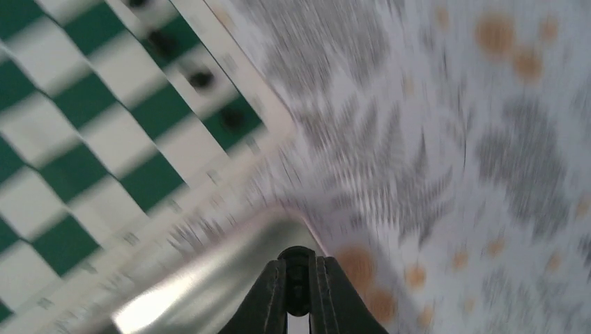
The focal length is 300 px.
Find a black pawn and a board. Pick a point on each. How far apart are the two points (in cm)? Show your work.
Black pawn: pixel (202, 78), depth ≈ 22.4 cm
Board: pixel (144, 115), depth ≈ 21.9 cm
Offset across the image ≈ 5.0 cm
Depth offset = 22.4 - 21.9 = 0.5 cm
Straight-line distance = √(offset across the image² + depth offset²) = √(5.0² + 0.5²) = 5.0 cm
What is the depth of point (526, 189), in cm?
26.6
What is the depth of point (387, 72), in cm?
24.6
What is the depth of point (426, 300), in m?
0.254
